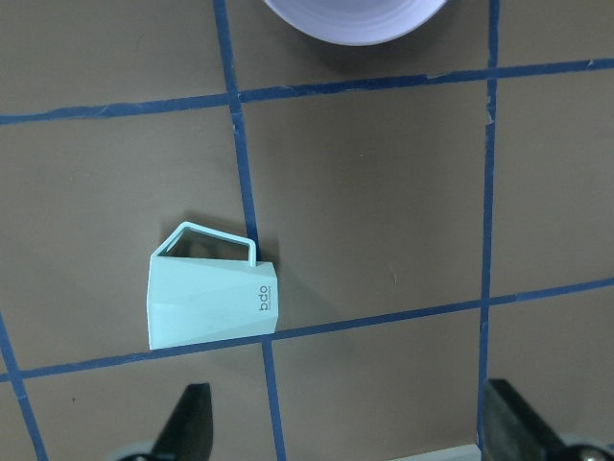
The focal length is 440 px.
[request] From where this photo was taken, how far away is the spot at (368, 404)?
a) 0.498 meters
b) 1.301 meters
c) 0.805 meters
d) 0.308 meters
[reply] a
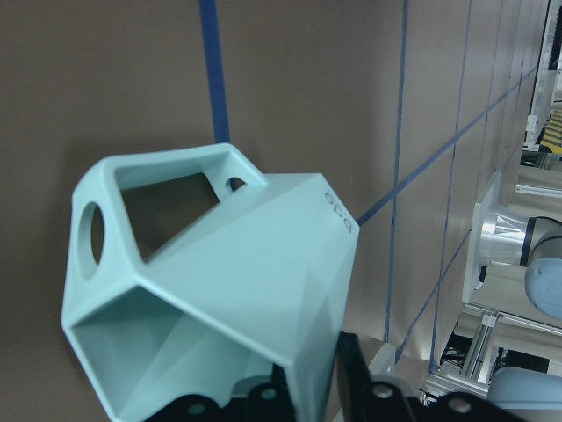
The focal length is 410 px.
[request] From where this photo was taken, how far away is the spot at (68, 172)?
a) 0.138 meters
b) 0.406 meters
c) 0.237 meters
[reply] a
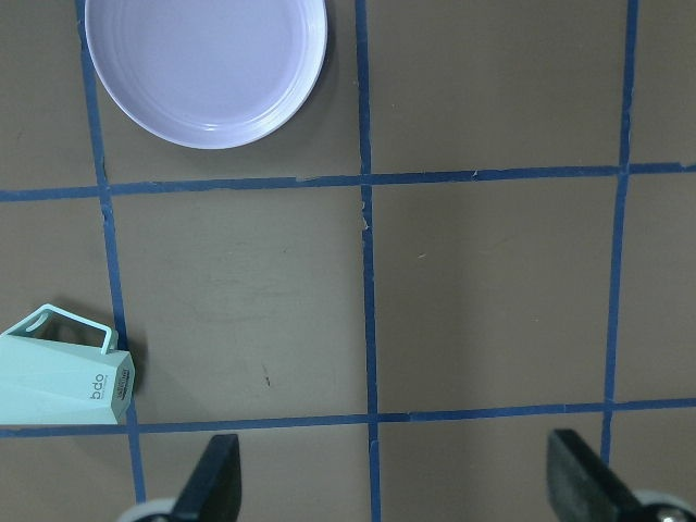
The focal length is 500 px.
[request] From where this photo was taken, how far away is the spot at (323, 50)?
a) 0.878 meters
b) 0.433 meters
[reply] b
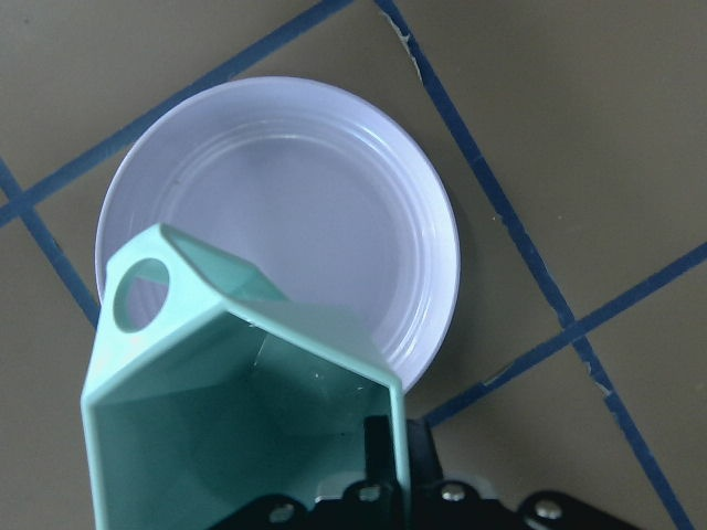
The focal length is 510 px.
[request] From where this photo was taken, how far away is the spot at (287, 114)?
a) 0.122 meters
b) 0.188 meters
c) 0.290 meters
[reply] c
